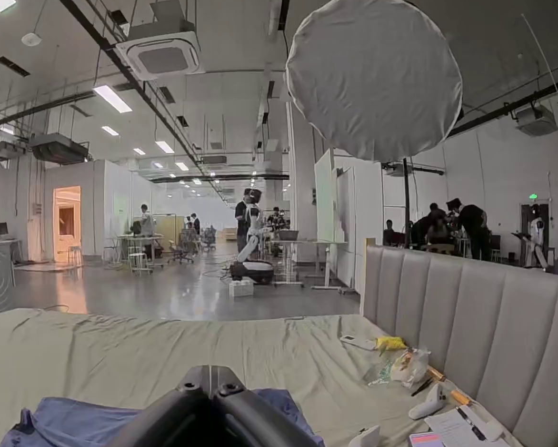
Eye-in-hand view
the shirt at <75, 428>–the plastic bag at <406, 366> distance (centimeters) ... 86
the plastic bag at <406, 366> depth from viewpoint (centimeters) ... 66
depth excess of the point at <234, 68> over the point at <336, 319> (centimeters) ... 509
the point at <36, 416>/the point at <80, 326> farther from lens ... point at <80, 326>
